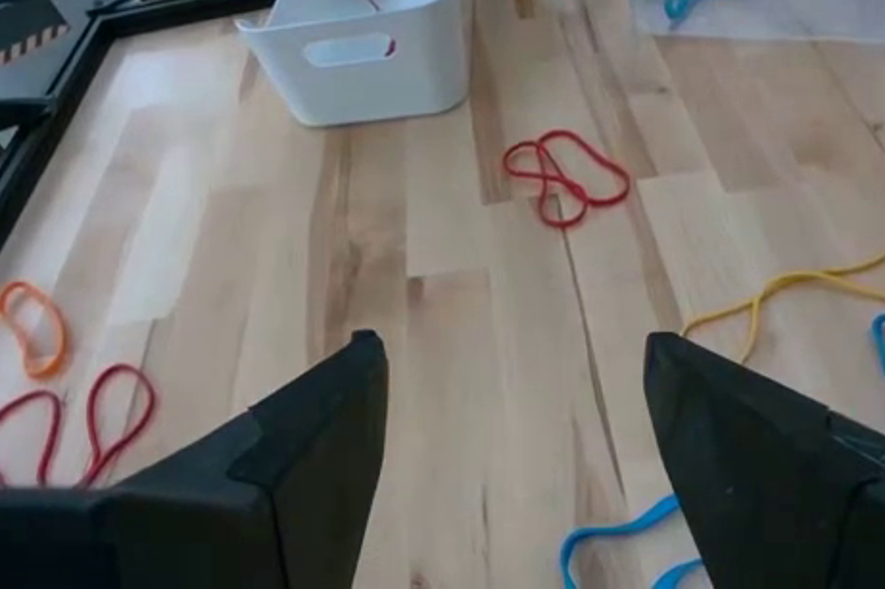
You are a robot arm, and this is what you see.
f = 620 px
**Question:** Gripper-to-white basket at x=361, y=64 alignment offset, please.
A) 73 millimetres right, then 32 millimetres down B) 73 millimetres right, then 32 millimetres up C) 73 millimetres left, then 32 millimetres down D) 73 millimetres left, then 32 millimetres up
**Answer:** D

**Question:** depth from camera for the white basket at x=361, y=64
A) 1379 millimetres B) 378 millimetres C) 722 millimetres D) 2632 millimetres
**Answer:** B

